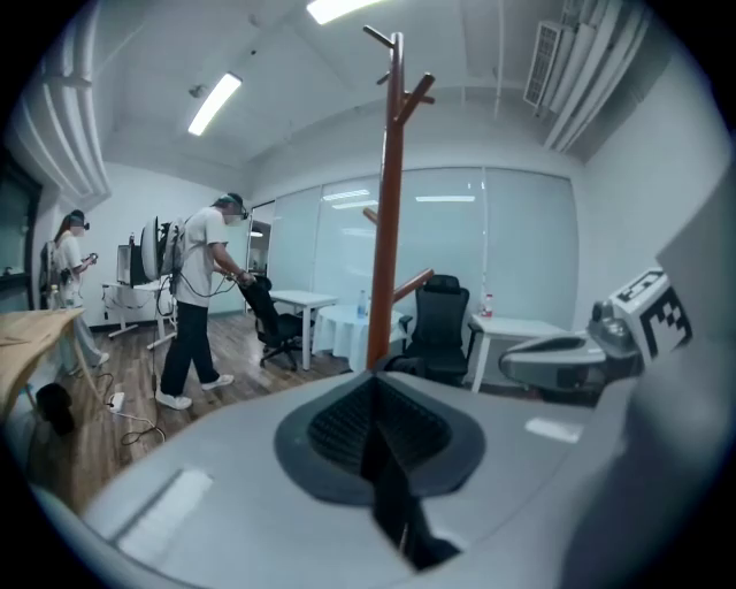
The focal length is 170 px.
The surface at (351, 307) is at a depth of 6 feet.
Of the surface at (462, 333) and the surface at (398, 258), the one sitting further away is the surface at (398, 258).
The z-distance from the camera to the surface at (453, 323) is 5 feet.
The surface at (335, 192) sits 8 feet from the camera.
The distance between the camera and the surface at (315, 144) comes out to 8 feet.
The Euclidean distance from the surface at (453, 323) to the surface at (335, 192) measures 8 feet.
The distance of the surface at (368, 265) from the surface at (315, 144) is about 8 feet.
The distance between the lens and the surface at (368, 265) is 7 feet.
